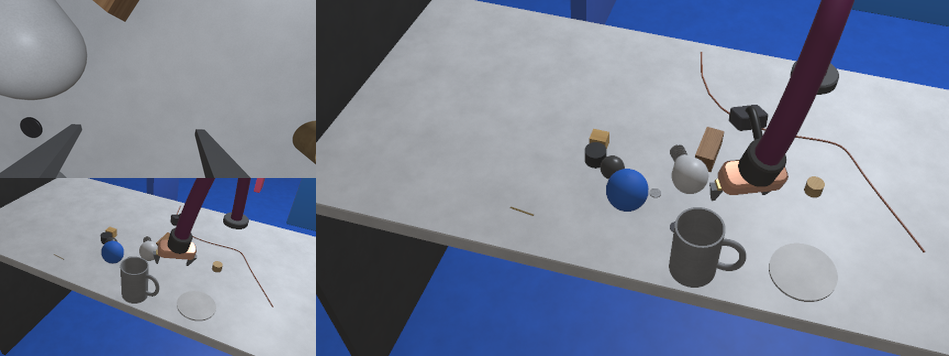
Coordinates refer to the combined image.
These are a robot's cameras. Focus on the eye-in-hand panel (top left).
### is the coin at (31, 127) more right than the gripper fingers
no

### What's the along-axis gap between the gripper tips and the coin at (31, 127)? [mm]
25 millimetres forward.

